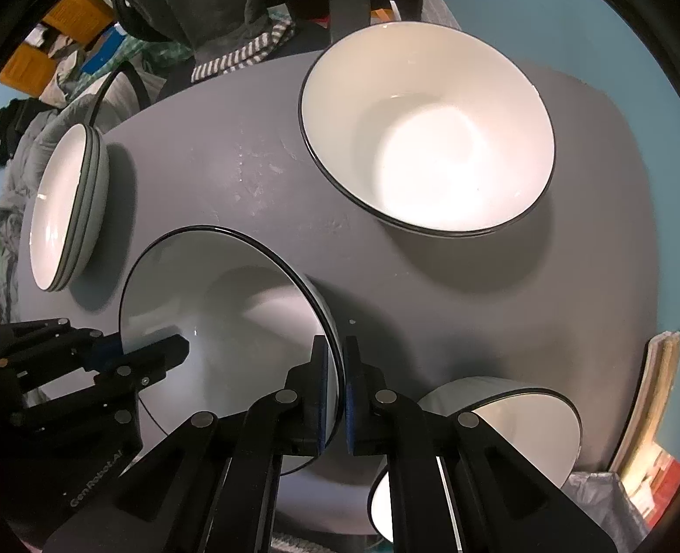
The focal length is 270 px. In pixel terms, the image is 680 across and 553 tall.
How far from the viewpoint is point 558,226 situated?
0.121 meters

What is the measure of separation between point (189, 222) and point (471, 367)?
0.639 feet

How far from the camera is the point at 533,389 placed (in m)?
0.073

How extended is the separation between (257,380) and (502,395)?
0.403ft

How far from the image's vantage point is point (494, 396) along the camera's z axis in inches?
3.00

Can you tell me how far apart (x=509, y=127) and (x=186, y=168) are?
0.201 m

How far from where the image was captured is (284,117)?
14.7cm

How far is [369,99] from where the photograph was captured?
0.116 metres

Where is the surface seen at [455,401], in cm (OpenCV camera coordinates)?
(4.6, 5.0, 9.2)

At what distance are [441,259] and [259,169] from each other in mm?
117

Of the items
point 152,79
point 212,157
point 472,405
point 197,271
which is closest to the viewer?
point 472,405

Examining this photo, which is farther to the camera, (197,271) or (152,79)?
(152,79)

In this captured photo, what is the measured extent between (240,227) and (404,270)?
97mm

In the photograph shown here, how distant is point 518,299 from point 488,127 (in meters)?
0.095

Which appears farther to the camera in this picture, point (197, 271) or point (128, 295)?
point (197, 271)

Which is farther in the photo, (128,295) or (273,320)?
(273,320)

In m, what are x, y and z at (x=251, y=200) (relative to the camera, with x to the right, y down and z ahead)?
(-0.053, -0.045, 0.150)

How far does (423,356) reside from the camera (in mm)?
135

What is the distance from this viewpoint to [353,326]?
0.141 meters

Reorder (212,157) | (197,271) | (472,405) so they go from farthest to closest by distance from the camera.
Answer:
(212,157), (197,271), (472,405)

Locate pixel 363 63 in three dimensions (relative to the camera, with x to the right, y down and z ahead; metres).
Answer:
(0.012, -0.101, 0.098)

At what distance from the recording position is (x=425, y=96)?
0.121 meters

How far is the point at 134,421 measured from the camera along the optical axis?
0.204 feet
